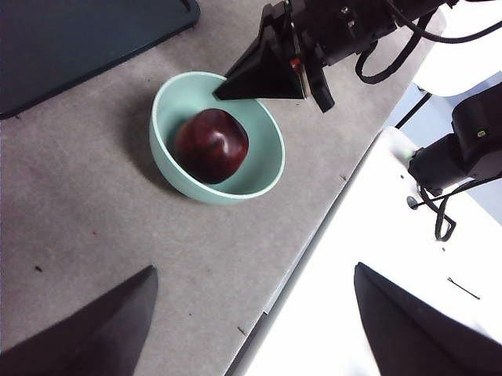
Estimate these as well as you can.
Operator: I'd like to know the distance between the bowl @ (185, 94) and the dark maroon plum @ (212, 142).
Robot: 64 mm
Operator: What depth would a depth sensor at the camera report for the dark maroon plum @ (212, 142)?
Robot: 288 mm
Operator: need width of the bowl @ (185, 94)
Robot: 117 mm
